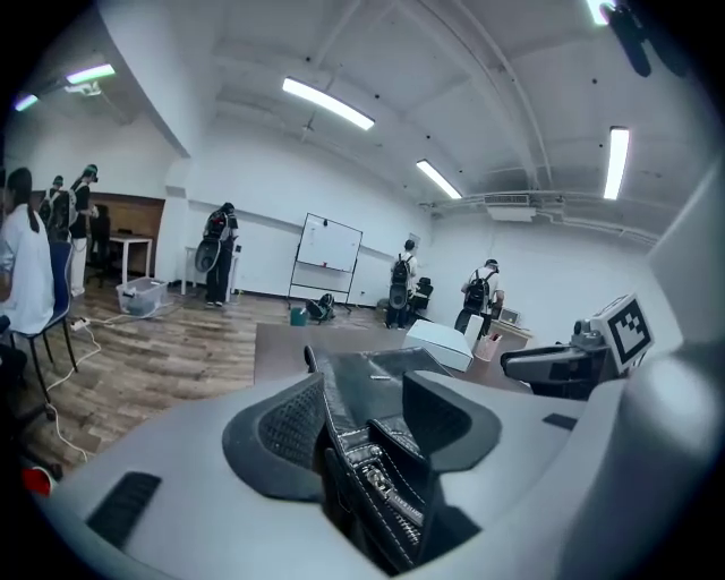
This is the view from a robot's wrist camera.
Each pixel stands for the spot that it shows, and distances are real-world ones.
Please estimate how far pixel (361, 216) lies from pixel (461, 261). Roughly is fine. Don't use digits.
Two hundred seventy centimetres
What distance is pixel (461, 261) from the camera at? Roughly is fine. Don't use digits.
Three hundred ninety-seven centimetres
Judging from the image, how far is pixel (263, 171) from pixel (497, 153)? Roughly is fine. Don't use digits.
Four hundred two centimetres
Determine whether pixel (263, 171) or pixel (303, 177) is closer to the camera.
Pixel (263, 171)
Guess how far pixel (361, 216) is from the lens. Roughly is fine. Don't use digits.
Three hundred fifty-six centimetres
